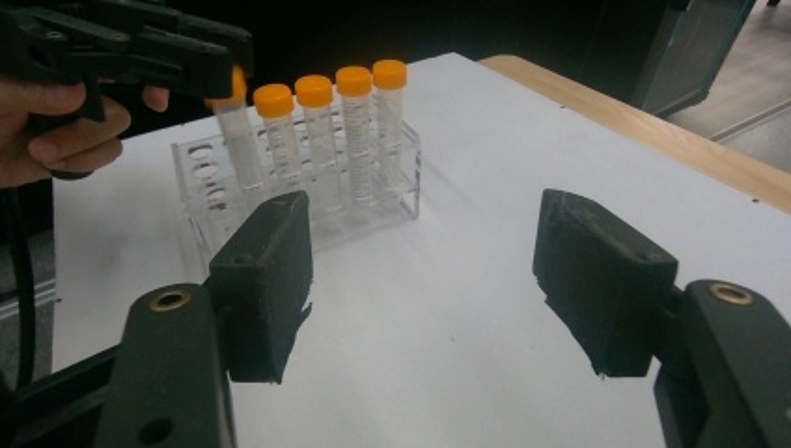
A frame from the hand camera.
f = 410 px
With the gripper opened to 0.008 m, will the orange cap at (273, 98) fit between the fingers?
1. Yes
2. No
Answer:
2
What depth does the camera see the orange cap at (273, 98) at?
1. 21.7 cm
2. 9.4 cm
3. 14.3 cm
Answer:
1
